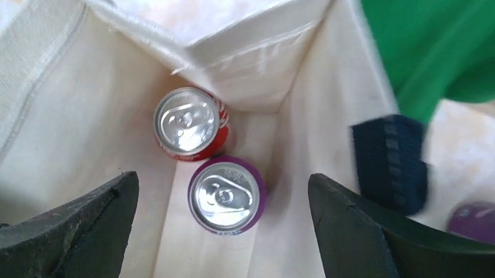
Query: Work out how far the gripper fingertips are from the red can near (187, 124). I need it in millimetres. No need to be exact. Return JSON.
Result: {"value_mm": 116}
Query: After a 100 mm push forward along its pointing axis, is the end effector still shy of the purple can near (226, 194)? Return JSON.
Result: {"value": false}
